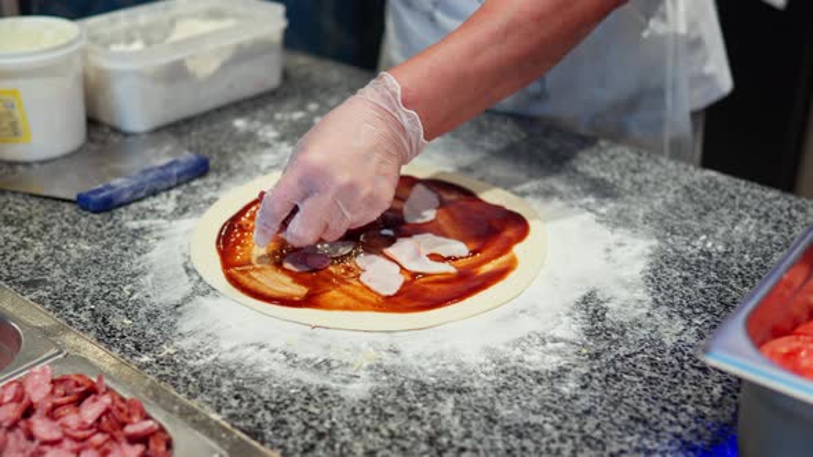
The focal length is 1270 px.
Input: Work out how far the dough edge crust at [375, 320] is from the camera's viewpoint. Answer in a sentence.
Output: Relative to the camera, the dough edge crust at [375, 320] sits at a depth of 101.1 cm.
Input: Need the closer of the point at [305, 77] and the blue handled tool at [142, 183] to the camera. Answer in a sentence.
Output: Weighing the point at [305, 77] against the blue handled tool at [142, 183] for camera distance, the nearer is the blue handled tool at [142, 183].
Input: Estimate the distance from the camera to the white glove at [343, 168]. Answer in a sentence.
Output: From the lens, the white glove at [343, 168] is about 105.7 cm away.
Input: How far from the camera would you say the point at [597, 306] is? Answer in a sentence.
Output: The point at [597, 306] sits 103.4 cm from the camera.
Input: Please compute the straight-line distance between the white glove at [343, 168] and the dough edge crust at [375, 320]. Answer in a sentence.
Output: A straight line from the white glove at [343, 168] to the dough edge crust at [375, 320] would be 13.4 cm long.
